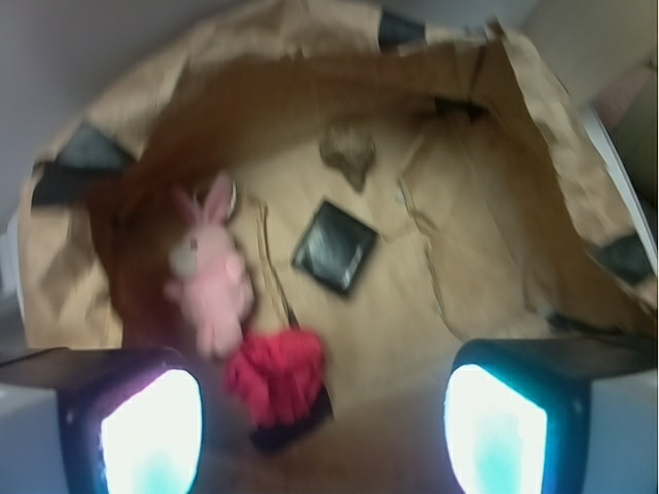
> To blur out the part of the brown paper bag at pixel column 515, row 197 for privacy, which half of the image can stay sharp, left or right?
left
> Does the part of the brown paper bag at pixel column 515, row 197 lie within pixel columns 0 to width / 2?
no
